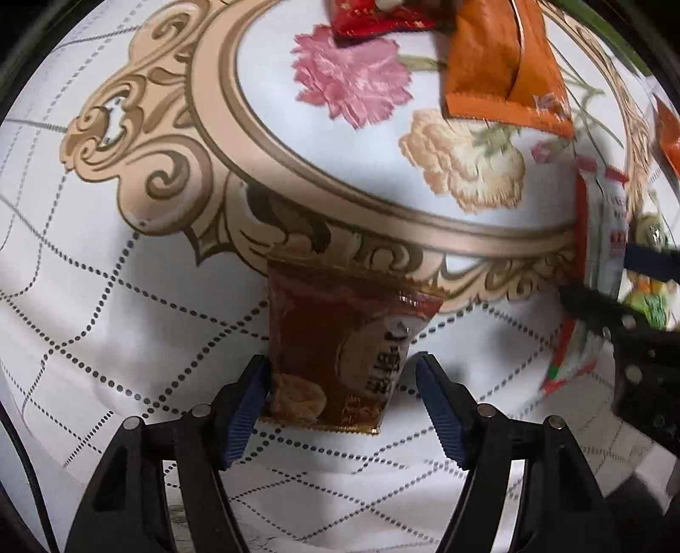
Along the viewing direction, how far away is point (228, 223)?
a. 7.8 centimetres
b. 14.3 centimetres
a.
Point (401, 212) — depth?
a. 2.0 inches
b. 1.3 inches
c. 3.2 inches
c.
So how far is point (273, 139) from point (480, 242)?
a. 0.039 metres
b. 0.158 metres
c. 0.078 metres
c.
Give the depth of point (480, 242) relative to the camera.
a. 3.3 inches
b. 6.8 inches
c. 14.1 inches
a.
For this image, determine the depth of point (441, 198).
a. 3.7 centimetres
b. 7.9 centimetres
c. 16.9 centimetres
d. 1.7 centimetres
b.
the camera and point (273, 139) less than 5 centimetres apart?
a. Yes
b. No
b.
